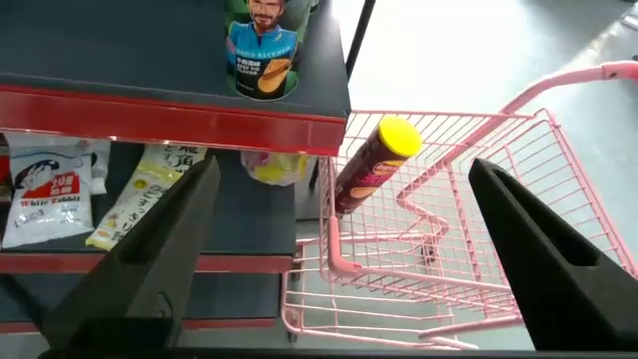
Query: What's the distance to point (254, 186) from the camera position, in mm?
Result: about 691 mm
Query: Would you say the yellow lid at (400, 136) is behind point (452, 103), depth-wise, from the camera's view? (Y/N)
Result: N
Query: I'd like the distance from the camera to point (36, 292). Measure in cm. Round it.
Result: about 85 cm
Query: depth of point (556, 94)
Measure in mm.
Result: about 2189 mm
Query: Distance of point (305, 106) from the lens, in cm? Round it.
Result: about 28 cm
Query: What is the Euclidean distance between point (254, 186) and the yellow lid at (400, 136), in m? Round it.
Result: about 0.35 m
